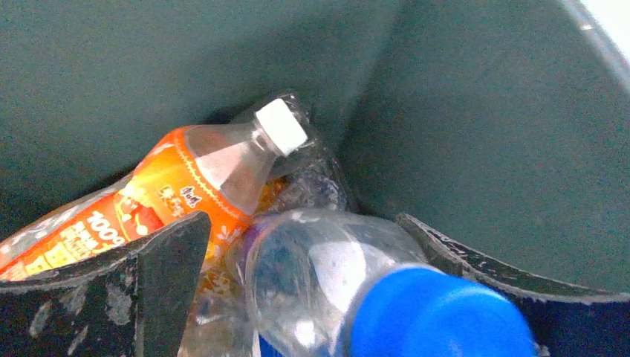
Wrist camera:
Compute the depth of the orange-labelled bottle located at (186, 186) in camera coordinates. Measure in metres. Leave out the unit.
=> 0.19
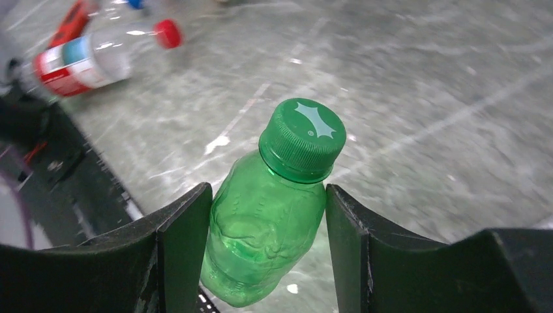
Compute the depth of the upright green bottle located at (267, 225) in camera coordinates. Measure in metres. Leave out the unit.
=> 0.12
